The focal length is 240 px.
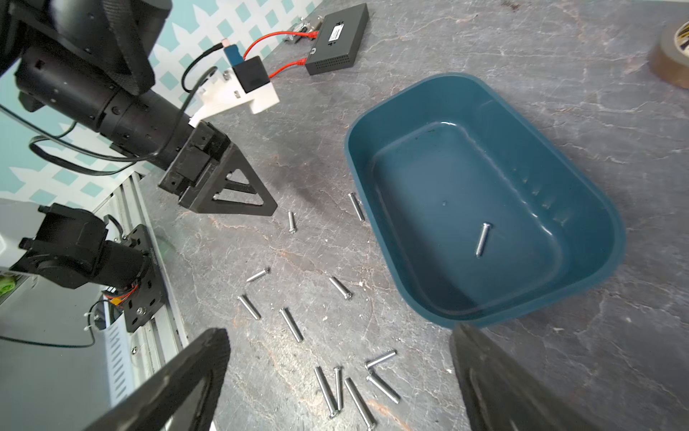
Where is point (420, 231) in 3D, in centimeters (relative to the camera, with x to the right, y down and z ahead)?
(9.4, 2.4, 27.9)

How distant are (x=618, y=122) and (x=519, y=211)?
143 mm

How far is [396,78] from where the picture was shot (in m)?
0.42

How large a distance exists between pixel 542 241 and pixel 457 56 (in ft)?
0.99

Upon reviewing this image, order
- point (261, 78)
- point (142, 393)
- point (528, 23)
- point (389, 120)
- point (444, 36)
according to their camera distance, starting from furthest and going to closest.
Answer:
point (444, 36) > point (528, 23) > point (389, 120) > point (261, 78) > point (142, 393)

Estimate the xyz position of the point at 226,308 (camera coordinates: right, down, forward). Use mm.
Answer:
(-156, 128, 332)

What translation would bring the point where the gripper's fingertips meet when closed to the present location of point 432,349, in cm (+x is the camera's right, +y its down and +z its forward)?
(8.8, 7.4, 13.4)

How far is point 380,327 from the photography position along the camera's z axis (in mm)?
253

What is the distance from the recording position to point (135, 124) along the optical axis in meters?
0.21

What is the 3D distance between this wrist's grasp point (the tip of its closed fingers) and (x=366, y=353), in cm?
17.7

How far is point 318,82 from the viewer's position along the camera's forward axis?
0.49 meters

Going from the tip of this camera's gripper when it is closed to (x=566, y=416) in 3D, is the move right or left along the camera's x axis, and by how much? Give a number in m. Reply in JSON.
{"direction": "right", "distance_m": 0.052}

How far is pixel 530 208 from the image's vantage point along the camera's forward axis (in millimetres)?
246

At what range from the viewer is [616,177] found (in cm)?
23.6

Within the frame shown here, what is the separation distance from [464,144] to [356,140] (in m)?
0.14

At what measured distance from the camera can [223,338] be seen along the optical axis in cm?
9.6

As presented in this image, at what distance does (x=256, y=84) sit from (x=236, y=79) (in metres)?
0.02

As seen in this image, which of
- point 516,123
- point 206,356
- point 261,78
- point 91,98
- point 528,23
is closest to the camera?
point 206,356

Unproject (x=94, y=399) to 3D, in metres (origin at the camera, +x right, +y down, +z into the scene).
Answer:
(-0.349, 0.254, 0.343)

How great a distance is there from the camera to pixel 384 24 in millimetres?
500

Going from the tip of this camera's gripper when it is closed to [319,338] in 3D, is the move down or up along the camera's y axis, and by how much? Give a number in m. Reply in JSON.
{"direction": "down", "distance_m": 0.085}

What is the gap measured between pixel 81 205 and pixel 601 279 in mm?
906

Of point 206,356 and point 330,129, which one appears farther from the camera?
point 330,129

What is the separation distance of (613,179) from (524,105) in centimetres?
12.3

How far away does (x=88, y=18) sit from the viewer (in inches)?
6.68

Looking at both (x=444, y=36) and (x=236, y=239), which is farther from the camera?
(x=444, y=36)

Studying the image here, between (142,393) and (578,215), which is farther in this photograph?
(578,215)
